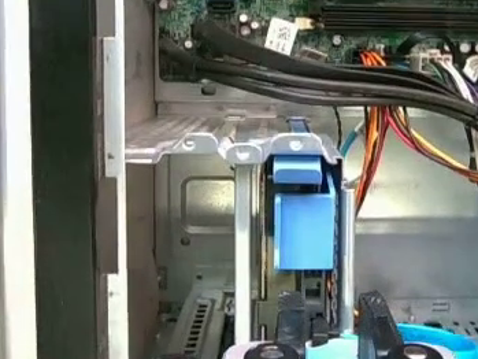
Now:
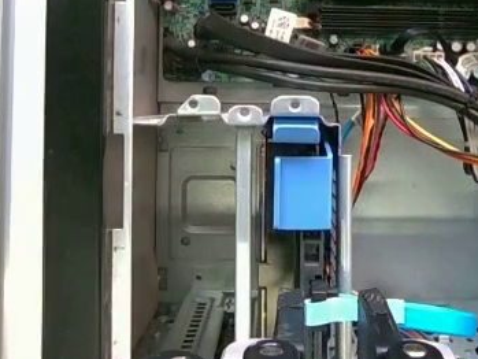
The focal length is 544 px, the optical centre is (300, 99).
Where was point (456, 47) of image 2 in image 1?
[465, 48]
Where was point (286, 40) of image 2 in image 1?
[288, 52]
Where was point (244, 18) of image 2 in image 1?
[243, 17]
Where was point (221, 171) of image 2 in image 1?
[220, 172]
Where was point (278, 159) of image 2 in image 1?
[279, 198]
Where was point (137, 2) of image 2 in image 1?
[131, 5]
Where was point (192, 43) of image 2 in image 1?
[189, 43]
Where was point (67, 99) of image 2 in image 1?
[56, 145]
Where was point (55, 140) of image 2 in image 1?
[44, 187]
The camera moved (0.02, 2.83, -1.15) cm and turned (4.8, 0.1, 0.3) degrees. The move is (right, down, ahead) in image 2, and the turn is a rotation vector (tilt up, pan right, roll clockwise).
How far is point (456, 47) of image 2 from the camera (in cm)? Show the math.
Match in image 1: (465, 48)
Lens distortion: small
With the camera's turn undone = (465, 48) rotated by (-4.8, -0.1, -0.3) degrees = (463, 93)
Shift in y = 93 - 47 = 46 px
Pixels from centre = 93 - 99 = -6 px
Depth = (focal length * move down - pixels from centre * move ahead) / shift = (544 * 2.83 - (-6) * (-1.15)) / 46 = (1539.52 - 6.9) / 46 = 1532.62 / 46 = 33.3 cm
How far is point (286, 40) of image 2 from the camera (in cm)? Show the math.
Match in image 1: (288, 52)
Lens distortion: small
With the camera's turn undone = (288, 52) rotated by (-4.8, -0.1, -0.3) degrees = (287, 98)
Shift in y = 98 - 40 = 58 px
Pixels from centre = 98 - 99 = -1 px
Depth = (focal length * move down - pixels from centre * move ahead) / shift = (544 * 2.83 - (-1) * (-1.15)) / 58 = (1539.52 - 1.15) / 58 = 1538.37 / 58 = 26.5 cm
